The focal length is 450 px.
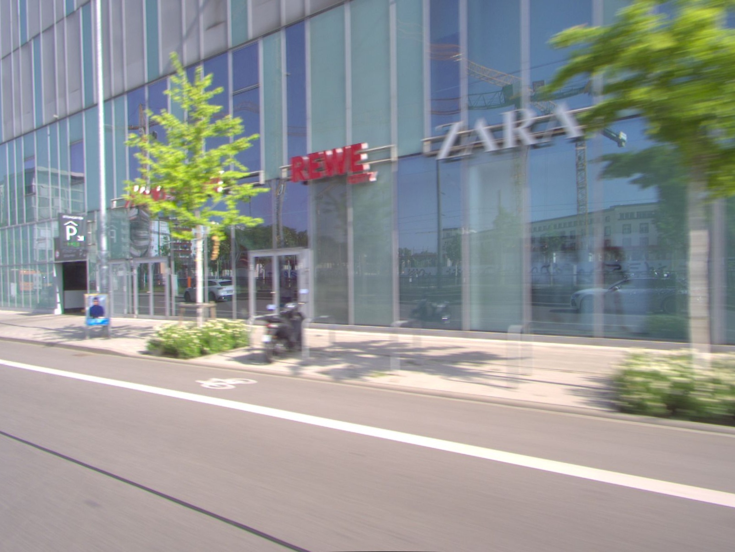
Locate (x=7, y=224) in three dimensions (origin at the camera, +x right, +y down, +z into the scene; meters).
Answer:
(-20.58, -2.83, 26.60)

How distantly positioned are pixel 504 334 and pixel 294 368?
198 inches

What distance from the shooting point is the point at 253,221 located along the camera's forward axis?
11.6m

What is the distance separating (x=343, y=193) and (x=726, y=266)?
9.33m

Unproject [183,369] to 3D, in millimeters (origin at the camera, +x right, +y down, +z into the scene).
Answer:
(-3586, 1758, 8923)

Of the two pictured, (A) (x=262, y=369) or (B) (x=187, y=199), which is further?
(B) (x=187, y=199)

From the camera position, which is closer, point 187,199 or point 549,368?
point 549,368

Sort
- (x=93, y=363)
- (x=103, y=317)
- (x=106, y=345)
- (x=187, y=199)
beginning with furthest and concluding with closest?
(x=103, y=317) → (x=106, y=345) → (x=187, y=199) → (x=93, y=363)

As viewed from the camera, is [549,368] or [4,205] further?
[4,205]

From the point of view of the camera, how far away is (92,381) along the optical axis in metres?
7.69

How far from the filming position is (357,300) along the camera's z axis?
13.0m

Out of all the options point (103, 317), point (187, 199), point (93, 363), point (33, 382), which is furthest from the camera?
point (103, 317)

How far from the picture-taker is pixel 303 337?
33.2 feet

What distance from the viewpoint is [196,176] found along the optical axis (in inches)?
412

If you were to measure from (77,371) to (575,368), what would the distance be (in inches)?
358

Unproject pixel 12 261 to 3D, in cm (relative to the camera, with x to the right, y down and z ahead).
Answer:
(-2005, -77, 2621)

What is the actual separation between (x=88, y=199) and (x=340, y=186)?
14.6 metres

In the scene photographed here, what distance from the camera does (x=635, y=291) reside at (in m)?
17.9

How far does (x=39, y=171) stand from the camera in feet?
79.5

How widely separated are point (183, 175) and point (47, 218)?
17887 mm

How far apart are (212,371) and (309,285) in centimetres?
566

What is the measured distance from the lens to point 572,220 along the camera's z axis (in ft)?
33.9

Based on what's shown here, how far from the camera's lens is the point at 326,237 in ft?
45.0
